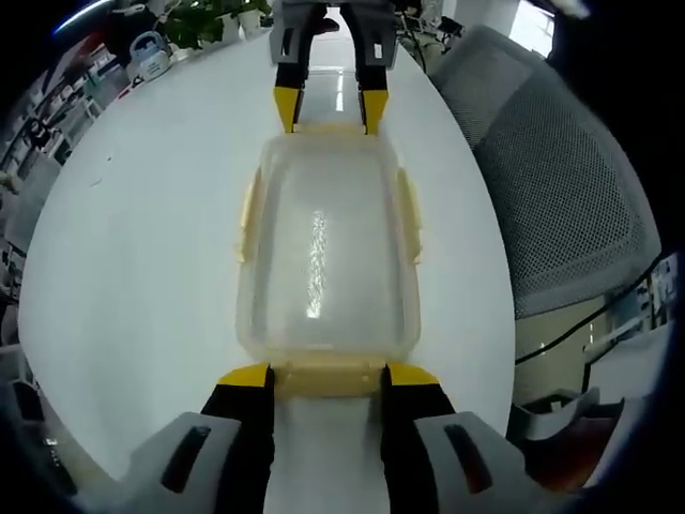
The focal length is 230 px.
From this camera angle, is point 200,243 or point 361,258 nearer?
point 361,258

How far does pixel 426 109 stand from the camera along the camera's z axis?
0.241 metres

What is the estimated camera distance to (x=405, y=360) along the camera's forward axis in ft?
0.431

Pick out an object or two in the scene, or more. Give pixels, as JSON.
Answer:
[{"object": "grey mesh chair", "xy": [567, 182]}, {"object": "white table", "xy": [139, 214]}, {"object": "clear plastic container", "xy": [321, 246]}]

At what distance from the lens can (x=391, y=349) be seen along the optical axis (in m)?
0.123

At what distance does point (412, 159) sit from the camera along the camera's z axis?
0.202 meters

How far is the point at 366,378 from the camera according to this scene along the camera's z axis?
0.109m

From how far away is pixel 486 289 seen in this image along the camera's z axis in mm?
156

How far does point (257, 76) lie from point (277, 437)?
488 mm

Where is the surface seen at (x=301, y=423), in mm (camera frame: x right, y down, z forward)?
(-25, 111, 123)

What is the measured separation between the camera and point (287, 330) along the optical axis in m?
0.126

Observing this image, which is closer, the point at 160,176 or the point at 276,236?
the point at 276,236

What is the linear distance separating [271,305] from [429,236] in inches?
5.11

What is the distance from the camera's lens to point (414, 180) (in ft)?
0.630

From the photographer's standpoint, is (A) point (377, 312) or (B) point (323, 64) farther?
(B) point (323, 64)

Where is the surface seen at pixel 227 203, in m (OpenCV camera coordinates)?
(-0.099, -0.049, 0.183)

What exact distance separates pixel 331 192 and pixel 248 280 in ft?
0.277

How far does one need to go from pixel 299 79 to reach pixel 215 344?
218 mm
